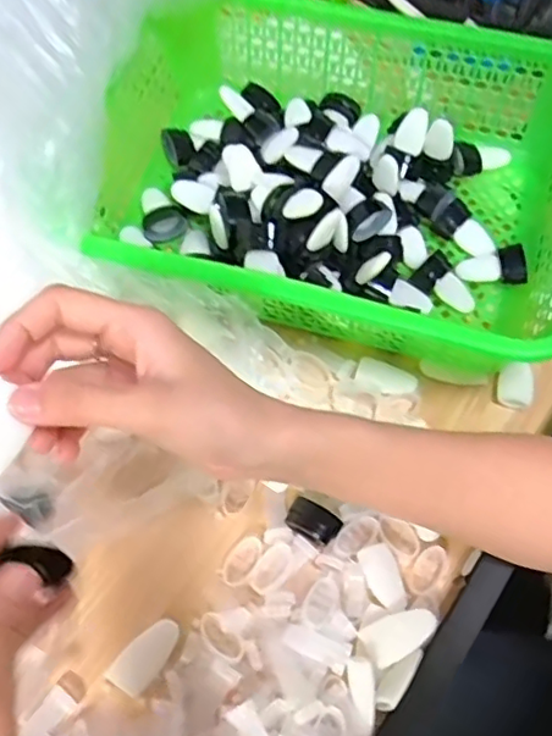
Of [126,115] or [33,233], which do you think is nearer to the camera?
[33,233]

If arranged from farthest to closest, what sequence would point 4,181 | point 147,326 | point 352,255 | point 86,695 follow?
point 352,255 > point 4,181 > point 86,695 > point 147,326

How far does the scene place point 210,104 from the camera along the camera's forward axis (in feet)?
2.084

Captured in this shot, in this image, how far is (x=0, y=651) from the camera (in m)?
0.254

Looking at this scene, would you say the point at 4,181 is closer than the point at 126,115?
Yes

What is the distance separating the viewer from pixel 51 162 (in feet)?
1.355

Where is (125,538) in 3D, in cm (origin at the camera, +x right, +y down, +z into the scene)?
(-9.4, 10.7, 42.3)

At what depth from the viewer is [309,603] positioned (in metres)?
0.393

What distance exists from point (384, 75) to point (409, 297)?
0.195 metres

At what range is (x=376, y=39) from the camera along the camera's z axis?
0.563 m

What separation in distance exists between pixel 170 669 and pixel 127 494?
0.111 meters

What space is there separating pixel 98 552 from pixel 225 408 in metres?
0.167

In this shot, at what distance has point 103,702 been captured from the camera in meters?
0.372

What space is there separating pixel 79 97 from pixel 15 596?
264 mm

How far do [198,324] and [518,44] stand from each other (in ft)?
1.033

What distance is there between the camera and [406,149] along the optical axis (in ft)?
1.838

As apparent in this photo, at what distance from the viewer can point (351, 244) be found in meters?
0.519

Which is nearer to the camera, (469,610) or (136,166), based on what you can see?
(469,610)

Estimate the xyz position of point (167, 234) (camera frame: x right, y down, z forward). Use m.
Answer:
(-0.083, -0.101, 0.550)

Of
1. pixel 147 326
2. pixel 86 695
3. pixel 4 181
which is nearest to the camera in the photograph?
pixel 147 326

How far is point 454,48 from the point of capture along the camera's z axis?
0.546 metres

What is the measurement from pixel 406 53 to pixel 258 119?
0.412ft

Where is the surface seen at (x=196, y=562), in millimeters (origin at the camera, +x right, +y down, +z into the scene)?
(-50, 120, 419)
